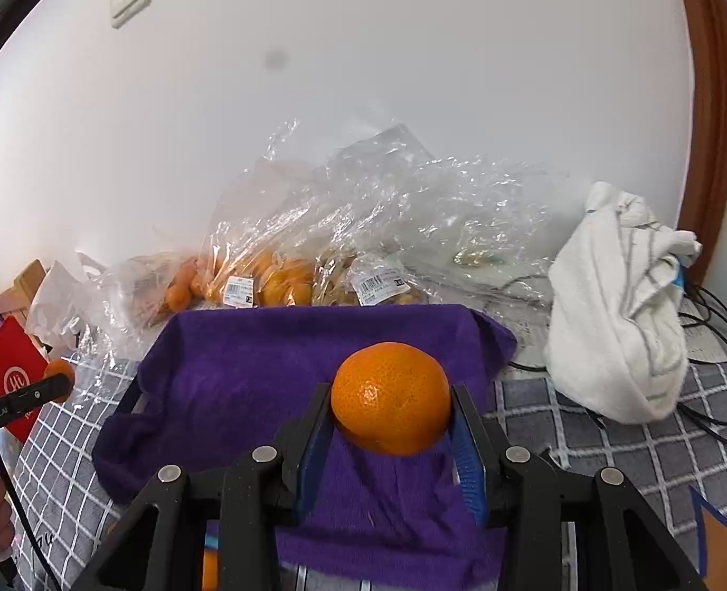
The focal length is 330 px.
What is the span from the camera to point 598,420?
0.189 meters

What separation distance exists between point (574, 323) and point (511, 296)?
0.341ft

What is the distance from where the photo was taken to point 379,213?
350 mm

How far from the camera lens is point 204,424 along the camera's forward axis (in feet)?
0.838

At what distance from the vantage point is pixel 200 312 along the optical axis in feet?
1.112

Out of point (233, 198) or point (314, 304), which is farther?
point (233, 198)

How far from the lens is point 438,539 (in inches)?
5.31

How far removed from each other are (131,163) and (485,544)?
64.0 centimetres

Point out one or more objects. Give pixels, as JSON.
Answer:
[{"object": "red box", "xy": [12, 378]}]

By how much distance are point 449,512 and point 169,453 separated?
0.242 metres

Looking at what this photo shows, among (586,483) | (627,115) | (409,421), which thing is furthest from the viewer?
(627,115)

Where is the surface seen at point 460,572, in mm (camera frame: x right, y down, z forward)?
(46, 142, 116)

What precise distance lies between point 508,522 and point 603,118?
17.14 inches

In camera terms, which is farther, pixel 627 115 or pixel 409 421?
pixel 627 115

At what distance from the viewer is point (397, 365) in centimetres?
10.5

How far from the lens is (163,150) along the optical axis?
393 millimetres

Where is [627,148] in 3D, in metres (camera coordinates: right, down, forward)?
(0.334, -0.199, 0.284)

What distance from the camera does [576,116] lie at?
0.937ft
